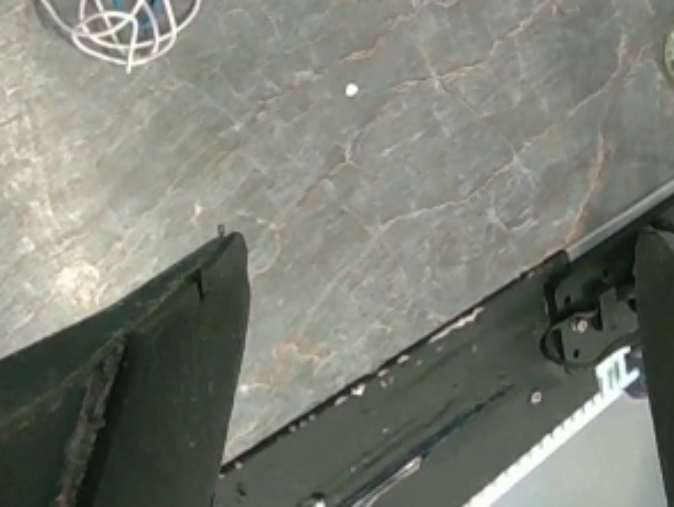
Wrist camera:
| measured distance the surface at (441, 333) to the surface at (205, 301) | 0.40 metres |
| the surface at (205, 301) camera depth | 0.13 metres |
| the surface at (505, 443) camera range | 0.57 metres |
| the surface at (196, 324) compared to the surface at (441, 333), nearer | the surface at (196, 324) |
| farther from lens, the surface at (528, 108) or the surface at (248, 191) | the surface at (528, 108) |
